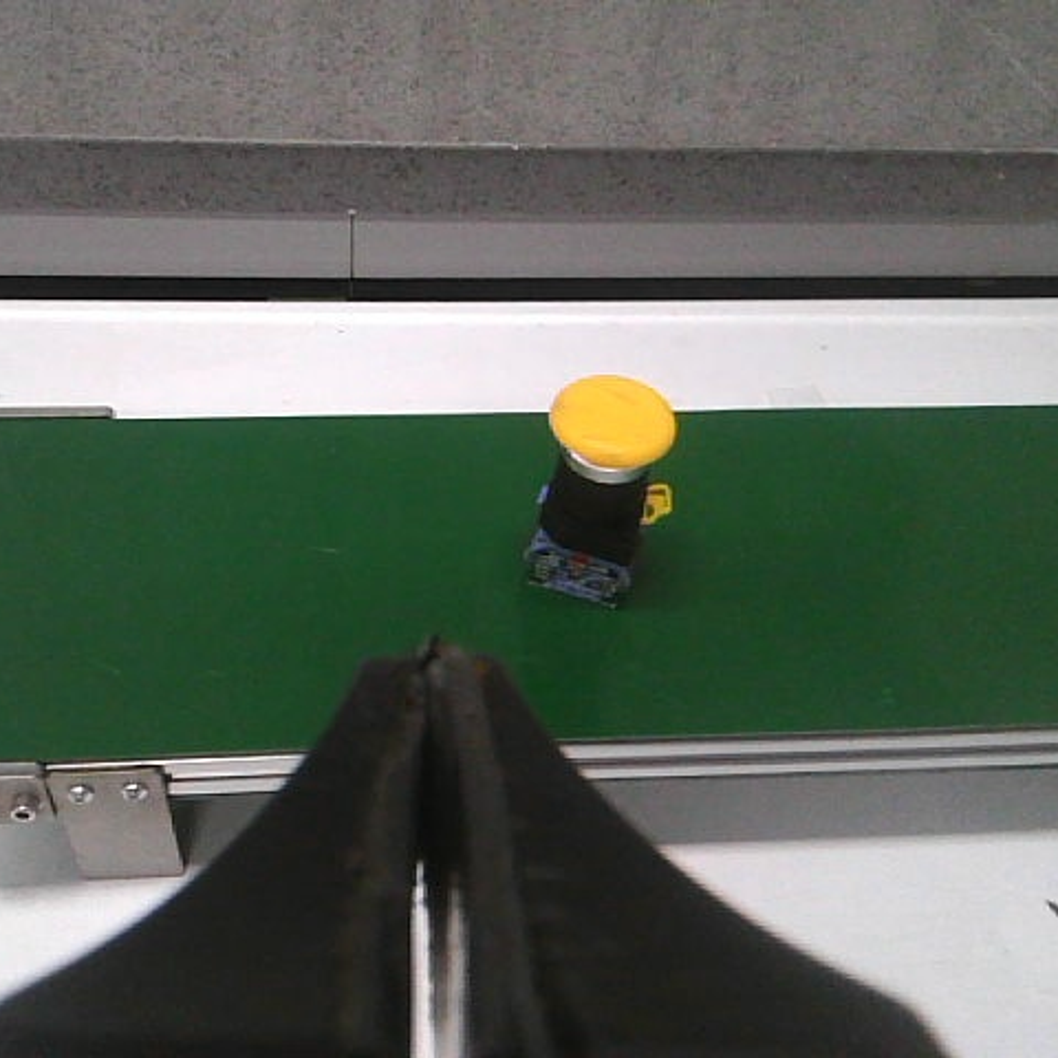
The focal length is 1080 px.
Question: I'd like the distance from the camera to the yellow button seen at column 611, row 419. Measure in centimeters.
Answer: About 33.2 cm.

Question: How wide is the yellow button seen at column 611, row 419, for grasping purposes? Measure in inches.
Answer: 1.5 in

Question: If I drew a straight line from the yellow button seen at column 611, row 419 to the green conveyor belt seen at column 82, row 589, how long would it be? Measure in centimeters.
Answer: Approximately 18.3 cm.

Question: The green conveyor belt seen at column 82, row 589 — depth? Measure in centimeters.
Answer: It's roughly 36.3 cm from the lens.

